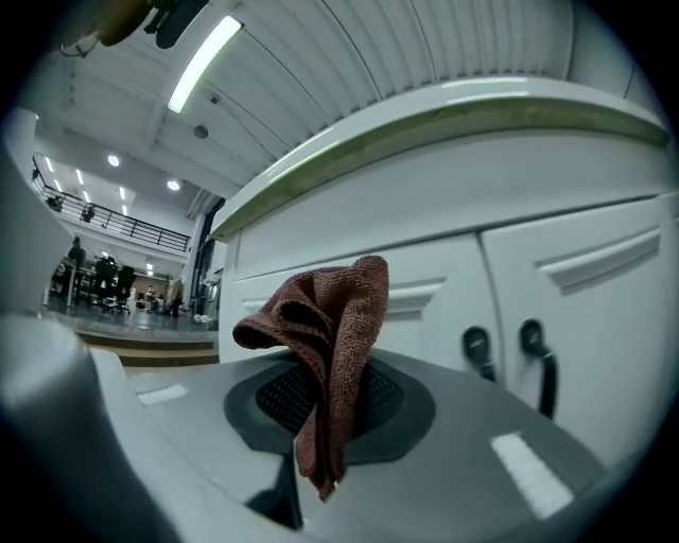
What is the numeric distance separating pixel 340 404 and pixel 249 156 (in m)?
3.06

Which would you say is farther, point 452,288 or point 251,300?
point 251,300

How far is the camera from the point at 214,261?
10.041ft

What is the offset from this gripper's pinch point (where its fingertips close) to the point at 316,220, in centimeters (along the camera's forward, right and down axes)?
(5.7, -1.6, -10.3)

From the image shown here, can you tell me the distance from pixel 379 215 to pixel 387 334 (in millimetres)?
96

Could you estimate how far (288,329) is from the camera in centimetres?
7.6

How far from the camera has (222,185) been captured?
238.7cm

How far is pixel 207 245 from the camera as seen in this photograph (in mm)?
4118

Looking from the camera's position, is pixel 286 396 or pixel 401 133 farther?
pixel 401 133

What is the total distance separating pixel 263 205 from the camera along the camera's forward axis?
201 millimetres

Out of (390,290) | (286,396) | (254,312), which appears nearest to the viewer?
(286,396)

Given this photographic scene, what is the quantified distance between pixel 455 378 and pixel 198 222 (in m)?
7.29

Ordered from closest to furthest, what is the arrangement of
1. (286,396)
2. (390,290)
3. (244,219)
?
(286,396) → (390,290) → (244,219)

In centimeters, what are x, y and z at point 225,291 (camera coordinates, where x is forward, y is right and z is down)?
(23.4, -18.9, 4.0)

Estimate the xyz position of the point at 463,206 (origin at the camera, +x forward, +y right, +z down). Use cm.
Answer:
(9.7, 9.2, -4.5)

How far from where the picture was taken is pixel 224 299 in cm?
23.1

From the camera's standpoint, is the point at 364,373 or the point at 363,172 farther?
the point at 363,172

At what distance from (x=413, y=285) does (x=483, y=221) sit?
70 mm

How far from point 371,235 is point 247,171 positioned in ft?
10.57

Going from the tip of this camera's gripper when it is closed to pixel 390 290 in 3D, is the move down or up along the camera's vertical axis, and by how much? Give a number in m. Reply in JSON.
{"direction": "up", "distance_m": 0.036}

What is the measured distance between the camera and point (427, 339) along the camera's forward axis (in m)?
0.10

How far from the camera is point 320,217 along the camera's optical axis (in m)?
0.16

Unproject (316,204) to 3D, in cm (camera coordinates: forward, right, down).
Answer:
(16.9, -2.5, -7.0)

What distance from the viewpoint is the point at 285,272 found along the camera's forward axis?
0.556 feet

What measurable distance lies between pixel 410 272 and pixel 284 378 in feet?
0.33

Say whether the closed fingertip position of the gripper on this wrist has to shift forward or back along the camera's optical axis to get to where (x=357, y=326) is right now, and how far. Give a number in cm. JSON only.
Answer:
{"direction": "back", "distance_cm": 3.2}

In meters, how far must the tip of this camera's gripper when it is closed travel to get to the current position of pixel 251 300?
0.14
